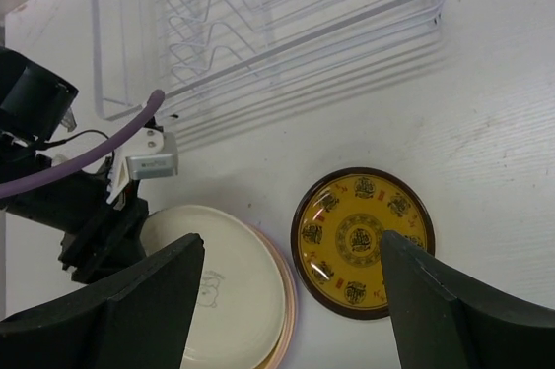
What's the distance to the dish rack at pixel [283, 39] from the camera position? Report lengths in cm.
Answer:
48.5
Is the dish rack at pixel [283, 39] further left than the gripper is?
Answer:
yes
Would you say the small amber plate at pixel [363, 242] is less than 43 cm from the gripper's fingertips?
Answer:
yes
